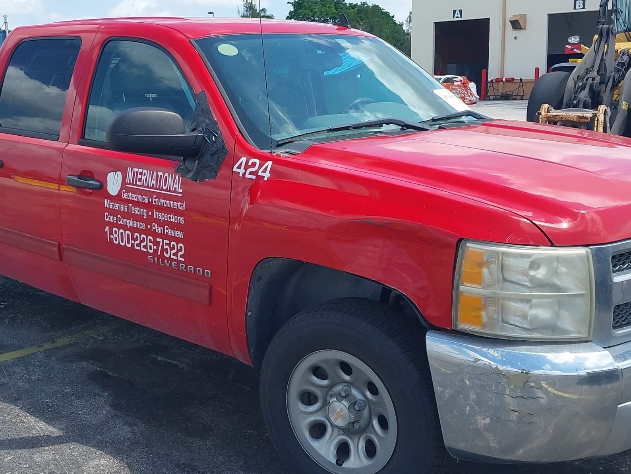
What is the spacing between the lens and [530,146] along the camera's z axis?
11.6ft

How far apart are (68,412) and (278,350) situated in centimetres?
149

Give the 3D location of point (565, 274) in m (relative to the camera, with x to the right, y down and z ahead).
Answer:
(0.79, 0.12, 2.62)

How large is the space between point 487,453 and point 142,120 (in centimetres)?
186

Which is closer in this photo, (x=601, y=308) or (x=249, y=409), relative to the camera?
(x=601, y=308)

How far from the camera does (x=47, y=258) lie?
4.42m

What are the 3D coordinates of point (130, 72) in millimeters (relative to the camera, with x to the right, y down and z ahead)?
(-905, -806, 4034)

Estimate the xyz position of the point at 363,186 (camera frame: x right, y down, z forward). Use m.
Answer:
(0.17, -0.18, 2.97)

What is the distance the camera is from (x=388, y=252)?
113 inches

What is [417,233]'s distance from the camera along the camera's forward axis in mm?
2777

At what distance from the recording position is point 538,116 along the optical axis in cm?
1263

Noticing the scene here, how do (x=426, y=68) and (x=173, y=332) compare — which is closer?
(x=173, y=332)

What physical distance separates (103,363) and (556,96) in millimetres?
10641

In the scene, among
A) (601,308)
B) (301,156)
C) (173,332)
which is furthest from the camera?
(173,332)

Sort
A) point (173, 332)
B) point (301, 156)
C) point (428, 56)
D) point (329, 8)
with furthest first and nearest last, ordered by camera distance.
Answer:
point (329, 8) > point (428, 56) > point (173, 332) > point (301, 156)

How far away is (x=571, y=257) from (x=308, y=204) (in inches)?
39.0

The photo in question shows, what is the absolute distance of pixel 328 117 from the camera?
3.74m

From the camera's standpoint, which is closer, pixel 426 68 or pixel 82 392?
pixel 82 392

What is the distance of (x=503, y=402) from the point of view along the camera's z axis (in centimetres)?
262

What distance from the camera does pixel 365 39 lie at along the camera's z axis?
4.59 meters

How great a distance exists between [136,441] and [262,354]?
787 millimetres

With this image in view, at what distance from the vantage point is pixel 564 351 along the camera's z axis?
263cm

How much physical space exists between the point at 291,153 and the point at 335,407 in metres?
1.02
